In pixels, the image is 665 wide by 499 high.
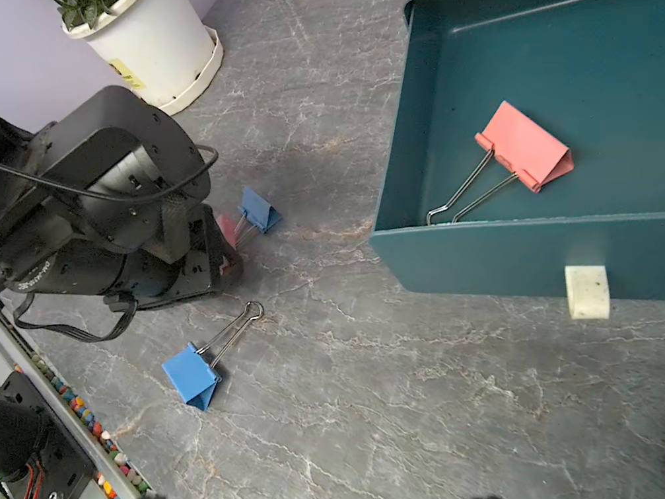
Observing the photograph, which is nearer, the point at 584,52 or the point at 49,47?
the point at 584,52

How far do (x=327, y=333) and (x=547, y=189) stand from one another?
0.184 metres

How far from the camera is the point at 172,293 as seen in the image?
1.085ft

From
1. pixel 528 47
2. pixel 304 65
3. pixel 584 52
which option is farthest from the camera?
pixel 304 65

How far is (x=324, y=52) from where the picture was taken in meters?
0.548

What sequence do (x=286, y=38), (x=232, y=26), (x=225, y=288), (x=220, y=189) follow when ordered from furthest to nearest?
(x=232, y=26) → (x=286, y=38) → (x=220, y=189) → (x=225, y=288)

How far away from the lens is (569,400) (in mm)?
270

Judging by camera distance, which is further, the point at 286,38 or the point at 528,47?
the point at 286,38

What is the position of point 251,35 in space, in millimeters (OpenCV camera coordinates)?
(-117, -283, 644)

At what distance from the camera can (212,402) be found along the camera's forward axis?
0.367 metres

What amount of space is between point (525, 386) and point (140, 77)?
571 mm

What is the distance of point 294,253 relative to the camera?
0.412 m

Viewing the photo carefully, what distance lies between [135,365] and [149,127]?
0.886ft

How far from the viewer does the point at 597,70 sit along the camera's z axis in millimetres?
289

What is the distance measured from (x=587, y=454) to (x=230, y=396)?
25.4 cm

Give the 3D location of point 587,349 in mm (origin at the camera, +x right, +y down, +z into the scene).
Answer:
(156, 58, 279)

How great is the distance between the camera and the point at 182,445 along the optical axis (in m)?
0.359

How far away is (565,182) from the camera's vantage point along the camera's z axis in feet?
0.976

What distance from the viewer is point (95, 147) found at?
0.214m

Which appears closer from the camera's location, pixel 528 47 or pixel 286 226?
pixel 528 47

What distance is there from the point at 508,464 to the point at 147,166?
10.19 inches

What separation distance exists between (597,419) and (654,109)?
17.2 cm

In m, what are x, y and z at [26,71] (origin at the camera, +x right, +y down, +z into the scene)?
(-0.412, -0.221, 0.589)
